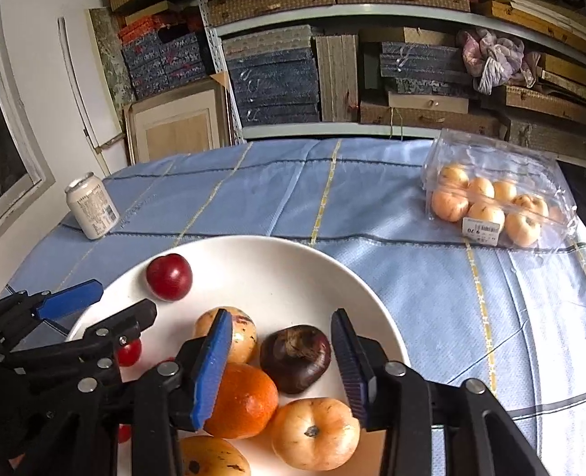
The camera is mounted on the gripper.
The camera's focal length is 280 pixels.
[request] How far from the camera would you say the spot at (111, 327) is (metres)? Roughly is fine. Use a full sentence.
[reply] The depth of the spot at (111, 327) is 0.12 m.
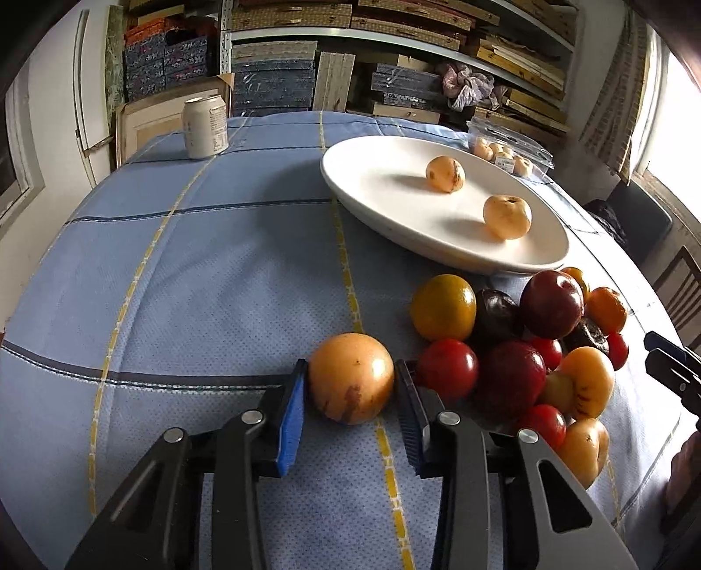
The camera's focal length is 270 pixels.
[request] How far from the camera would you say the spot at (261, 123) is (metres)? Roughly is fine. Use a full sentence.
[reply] The depth of the spot at (261, 123) is 0.41 m.
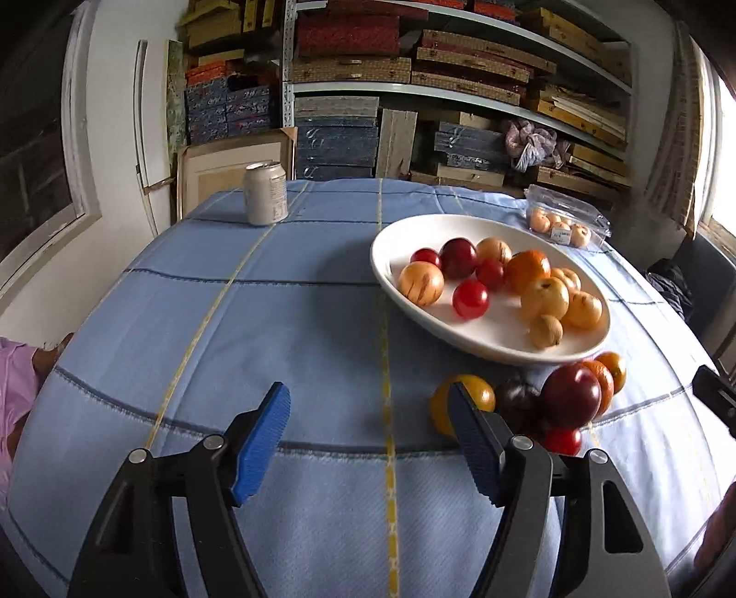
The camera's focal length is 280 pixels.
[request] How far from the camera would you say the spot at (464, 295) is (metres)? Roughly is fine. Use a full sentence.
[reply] The depth of the spot at (464, 295) is 0.22 m.
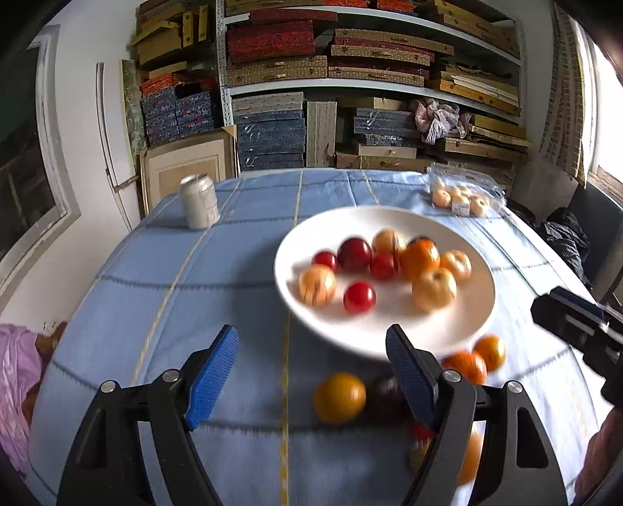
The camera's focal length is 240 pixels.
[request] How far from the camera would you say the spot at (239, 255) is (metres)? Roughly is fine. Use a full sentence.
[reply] The depth of the spot at (239, 255) is 0.33 m.
